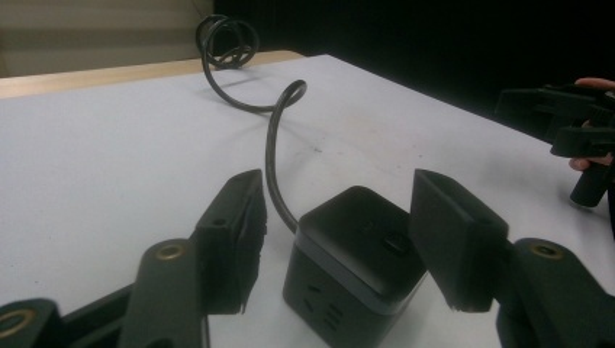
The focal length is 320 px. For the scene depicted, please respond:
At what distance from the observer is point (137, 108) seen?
0.319 meters

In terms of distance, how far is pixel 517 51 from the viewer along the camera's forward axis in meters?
0.637

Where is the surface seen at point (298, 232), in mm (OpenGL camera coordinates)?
(-5, -28, -151)

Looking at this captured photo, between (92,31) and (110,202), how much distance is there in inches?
54.58

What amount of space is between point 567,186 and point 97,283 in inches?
18.76

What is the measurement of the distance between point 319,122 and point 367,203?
22.1 centimetres

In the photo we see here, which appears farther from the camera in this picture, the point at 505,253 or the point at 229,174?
the point at 229,174

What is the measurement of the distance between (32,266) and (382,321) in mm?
182

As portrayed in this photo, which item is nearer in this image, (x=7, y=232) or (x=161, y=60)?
(x=7, y=232)

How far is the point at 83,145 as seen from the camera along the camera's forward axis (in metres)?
0.254

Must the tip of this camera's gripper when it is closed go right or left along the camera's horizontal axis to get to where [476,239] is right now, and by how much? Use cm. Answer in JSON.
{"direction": "right", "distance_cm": 2.9}

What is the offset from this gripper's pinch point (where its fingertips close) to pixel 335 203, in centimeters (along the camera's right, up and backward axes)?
(0.5, -0.8, -5.4)

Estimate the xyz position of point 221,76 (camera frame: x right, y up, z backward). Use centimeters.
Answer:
(-12.0, 13.7, -43.7)

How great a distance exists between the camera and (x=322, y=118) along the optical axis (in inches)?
15.41

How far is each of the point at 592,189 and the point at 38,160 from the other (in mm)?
494

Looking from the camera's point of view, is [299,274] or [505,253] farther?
[299,274]

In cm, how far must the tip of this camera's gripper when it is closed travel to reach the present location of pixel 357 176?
19.3

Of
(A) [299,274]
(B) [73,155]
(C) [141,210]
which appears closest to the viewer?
(A) [299,274]

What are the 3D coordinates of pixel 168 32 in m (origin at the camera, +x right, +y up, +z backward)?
(-0.661, 0.676, -1.491)

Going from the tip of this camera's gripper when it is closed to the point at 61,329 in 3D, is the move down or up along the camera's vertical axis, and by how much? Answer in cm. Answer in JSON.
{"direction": "down", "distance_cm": 1.9}

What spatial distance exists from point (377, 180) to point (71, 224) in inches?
9.51

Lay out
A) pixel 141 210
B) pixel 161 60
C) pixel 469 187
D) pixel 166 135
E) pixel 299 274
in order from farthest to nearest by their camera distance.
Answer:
pixel 161 60
pixel 469 187
pixel 166 135
pixel 141 210
pixel 299 274

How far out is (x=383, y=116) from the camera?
17.23 inches

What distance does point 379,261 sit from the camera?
0.456 ft

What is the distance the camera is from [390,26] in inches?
33.15

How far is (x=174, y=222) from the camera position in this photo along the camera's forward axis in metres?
0.211

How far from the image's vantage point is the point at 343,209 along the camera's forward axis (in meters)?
0.165
